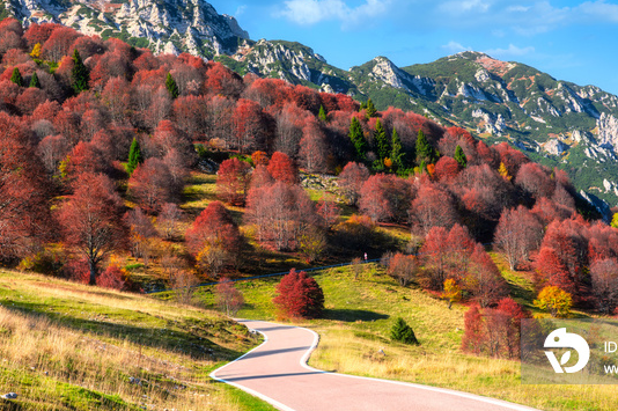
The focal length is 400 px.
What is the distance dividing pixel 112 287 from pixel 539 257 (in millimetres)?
69141

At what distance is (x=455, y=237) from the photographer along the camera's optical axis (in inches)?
2886

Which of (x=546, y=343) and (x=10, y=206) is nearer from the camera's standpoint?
(x=546, y=343)

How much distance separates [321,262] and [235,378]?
2265 inches

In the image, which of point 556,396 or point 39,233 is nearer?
point 556,396

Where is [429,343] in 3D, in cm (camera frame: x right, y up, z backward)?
(1413, -1590, -4617)

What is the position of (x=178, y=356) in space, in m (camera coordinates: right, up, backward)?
(-5.95, -6.94, -19.42)

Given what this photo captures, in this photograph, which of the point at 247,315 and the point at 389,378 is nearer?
the point at 389,378

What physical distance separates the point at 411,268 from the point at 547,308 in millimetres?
22147

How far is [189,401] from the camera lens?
11.8m

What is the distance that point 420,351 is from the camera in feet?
90.0

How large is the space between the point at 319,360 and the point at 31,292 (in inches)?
699

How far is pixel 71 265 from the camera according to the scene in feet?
169

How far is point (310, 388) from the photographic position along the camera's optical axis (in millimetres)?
14041

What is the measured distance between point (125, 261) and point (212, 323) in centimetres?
4104

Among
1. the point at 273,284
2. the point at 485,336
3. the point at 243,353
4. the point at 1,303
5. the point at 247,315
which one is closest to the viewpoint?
the point at 1,303

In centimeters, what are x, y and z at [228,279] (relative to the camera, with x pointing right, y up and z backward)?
(-1206, -1123, -6278)

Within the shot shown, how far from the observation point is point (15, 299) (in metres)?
21.9

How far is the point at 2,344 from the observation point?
441 inches

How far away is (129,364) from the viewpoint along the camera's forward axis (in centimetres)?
1365

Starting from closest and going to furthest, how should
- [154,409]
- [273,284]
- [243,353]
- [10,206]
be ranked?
[154,409] → [243,353] → [10,206] → [273,284]

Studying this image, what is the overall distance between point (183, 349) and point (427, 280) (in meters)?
54.8

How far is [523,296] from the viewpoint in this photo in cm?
6684
